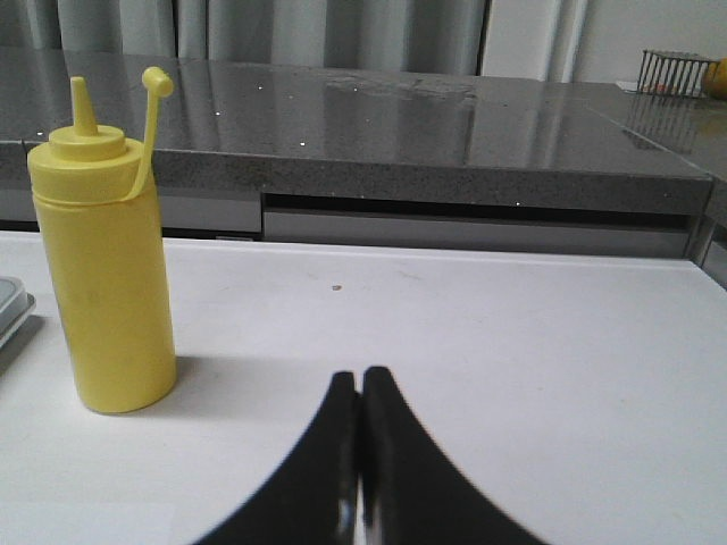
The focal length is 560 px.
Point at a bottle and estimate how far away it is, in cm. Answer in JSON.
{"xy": [108, 274], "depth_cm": 31.4}
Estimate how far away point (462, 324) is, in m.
0.475
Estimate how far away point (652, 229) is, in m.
0.601
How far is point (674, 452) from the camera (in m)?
0.356
